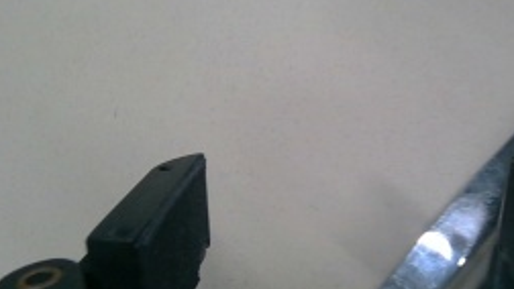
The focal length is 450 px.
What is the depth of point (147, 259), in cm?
6.7
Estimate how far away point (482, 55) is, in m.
0.160
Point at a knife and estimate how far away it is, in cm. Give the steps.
Position in the image: (433, 263)
Edges: (425, 233), (463, 267)
Apparent size = √((463 - 425)² + (267 - 233)²) = 51 px
Actual size ≈ 1.5 cm
Depth = focal length · actual size / apparent size = 450 · 1.5 / 51 = 13.2 cm
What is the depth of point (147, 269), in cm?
6.7
